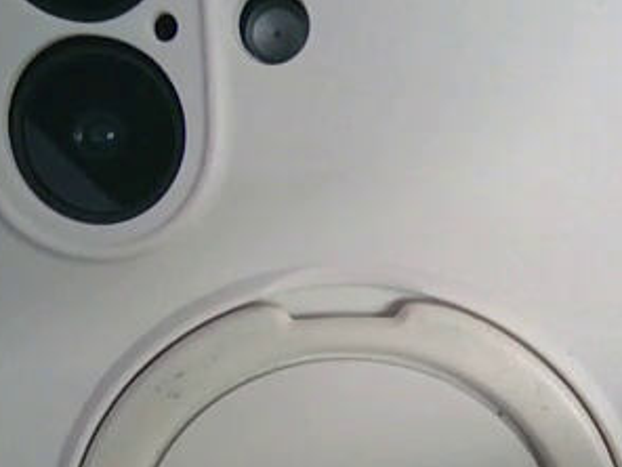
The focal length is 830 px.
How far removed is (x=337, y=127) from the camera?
71 millimetres

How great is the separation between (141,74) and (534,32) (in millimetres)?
33

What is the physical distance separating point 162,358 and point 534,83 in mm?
39

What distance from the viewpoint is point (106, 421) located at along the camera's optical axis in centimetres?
7.2

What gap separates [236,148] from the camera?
7.1 cm

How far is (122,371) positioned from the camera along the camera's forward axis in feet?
0.235

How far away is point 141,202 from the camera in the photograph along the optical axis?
7.2cm

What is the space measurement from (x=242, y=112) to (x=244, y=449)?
29 mm

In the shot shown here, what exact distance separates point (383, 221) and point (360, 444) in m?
0.020

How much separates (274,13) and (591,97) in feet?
0.091

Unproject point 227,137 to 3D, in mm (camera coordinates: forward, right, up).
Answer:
(71, -7, 8)

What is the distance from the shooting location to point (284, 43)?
72mm

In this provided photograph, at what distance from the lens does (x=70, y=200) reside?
2.85 inches

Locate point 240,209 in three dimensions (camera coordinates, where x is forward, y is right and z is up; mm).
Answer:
(71, -6, 2)

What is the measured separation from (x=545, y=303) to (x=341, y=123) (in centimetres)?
2.4

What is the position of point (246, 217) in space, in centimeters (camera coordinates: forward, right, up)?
(7.1, -0.5, 0.1)

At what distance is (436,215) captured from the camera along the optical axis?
71 mm

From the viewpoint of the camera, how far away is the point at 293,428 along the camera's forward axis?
0.072 metres
